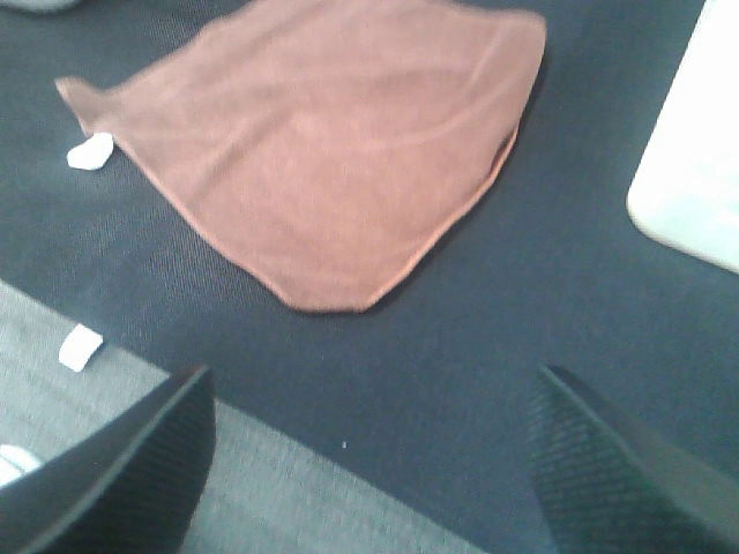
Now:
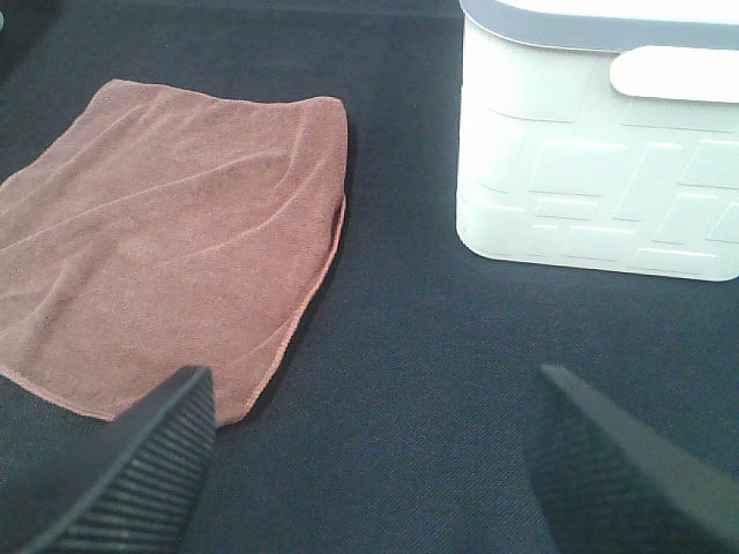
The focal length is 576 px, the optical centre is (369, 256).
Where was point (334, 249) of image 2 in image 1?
[491, 179]
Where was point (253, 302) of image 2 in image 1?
[399, 208]
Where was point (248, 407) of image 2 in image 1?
[371, 303]
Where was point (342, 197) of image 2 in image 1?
[514, 130]
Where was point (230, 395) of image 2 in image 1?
[357, 286]
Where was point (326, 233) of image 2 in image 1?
[487, 161]
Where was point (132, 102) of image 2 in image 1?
out of view
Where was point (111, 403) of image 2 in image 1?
[254, 257]
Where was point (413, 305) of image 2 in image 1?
[556, 259]
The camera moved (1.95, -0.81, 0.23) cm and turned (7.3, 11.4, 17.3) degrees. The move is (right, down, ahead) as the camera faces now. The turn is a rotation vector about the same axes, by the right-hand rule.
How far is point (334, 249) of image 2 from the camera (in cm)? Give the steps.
Same point in image 1: (491, 179)
Lens distortion: small
Without the rotation = (491, 179) rotated by (-7.3, -11.4, -17.3) degrees = (359, 238)
Parallax in x = 359 - 334 = 25 px
Pixels from centre = 359 - 369 = -10 px
Depth = (focal length * move right - pixels from centre * move ahead) / parallax = (576 * 1.95 - (-10) * 0.23) / 25 = (1123.2 - (-2.3)) / 25 = 1125.5 / 25 = 45.0 cm
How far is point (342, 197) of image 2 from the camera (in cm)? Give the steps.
Same point in image 1: (514, 130)
Lens distortion: small
Without the rotation = (514, 130) rotated by (-7.3, -11.4, -17.3) degrees = (365, 188)
Parallax in x = 365 - 342 = 23 px
Pixels from centre = 365 - 369 = -4 px
Depth = (focal length * move right - pixels from centre * move ahead) / parallax = (576 * 1.95 - (-4) * 0.23) / 23 = (1123.2 - (-0.92)) / 23 = 1124.12 / 23 = 48.9 cm
